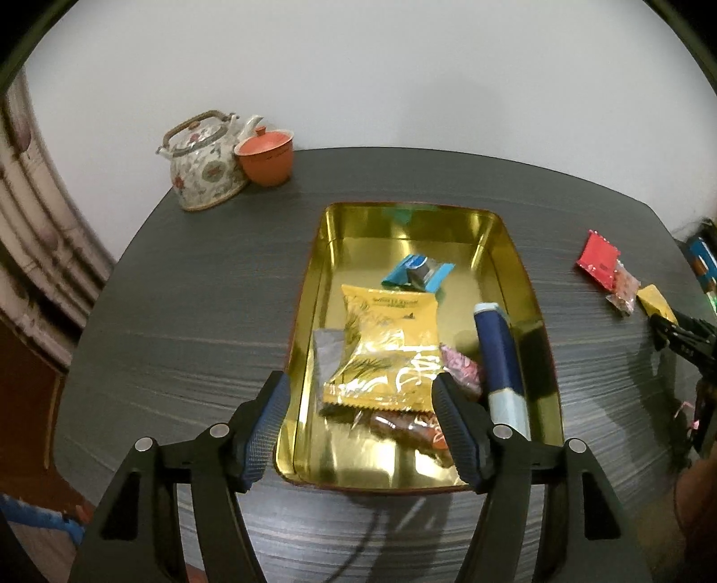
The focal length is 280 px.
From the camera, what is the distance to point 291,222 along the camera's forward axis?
0.32 m

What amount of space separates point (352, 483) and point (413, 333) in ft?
0.36

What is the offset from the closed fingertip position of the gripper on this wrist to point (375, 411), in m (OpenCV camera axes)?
(0.010, 0.030, 0.026)

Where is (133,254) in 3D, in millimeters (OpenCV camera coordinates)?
(-342, -75, 313)

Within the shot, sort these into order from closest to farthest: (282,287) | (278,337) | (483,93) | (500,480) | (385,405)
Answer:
(500,480)
(385,405)
(278,337)
(282,287)
(483,93)

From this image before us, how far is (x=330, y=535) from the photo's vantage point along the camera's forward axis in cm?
13.8

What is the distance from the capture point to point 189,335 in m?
0.23

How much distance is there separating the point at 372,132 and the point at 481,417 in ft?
1.56

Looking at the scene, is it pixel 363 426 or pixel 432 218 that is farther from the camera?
pixel 432 218

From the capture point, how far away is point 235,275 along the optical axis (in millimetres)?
273

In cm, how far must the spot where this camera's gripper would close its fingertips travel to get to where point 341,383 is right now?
2.9

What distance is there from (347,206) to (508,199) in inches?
10.06

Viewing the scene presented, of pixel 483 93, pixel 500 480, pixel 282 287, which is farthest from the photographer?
pixel 483 93

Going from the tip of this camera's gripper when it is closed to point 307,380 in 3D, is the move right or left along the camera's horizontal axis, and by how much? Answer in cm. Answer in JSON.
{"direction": "left", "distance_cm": 3.7}

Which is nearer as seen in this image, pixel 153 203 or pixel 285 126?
pixel 285 126

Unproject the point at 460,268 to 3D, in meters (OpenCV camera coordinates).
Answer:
(0.102, -0.034, 0.263)

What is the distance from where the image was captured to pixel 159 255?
0.30 meters

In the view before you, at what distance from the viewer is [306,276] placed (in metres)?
0.20

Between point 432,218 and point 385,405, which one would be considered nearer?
point 385,405

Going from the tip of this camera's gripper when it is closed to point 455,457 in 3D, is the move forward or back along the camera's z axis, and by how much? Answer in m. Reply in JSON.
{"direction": "back", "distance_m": 0.054}

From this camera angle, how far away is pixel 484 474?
0.198ft

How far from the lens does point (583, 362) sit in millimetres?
199

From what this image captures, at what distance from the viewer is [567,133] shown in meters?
0.35

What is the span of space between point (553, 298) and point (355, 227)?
22.4cm

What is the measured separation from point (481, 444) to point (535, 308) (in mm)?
153

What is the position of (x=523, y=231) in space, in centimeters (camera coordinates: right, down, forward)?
(21.2, -9.2, 30.4)

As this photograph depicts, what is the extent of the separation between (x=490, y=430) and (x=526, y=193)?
0.42 metres
